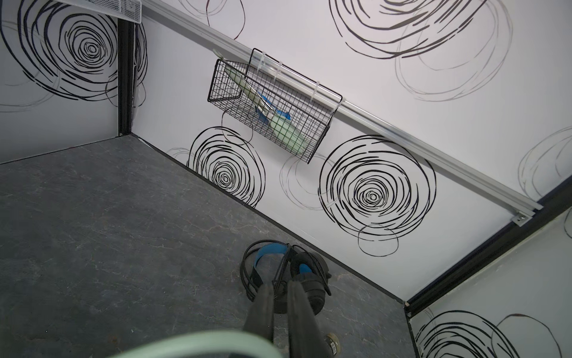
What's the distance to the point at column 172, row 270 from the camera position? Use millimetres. about 443 millimetres
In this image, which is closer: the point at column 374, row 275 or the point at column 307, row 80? the point at column 307, row 80
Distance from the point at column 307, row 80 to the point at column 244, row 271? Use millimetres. about 481 millimetres
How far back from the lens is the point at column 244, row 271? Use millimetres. about 506 millimetres
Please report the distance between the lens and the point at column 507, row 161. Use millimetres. about 465 millimetres
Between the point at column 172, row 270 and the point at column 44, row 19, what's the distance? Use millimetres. about 633 millimetres
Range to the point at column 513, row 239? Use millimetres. about 496 millimetres
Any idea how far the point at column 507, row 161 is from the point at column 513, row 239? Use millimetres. about 189 millimetres
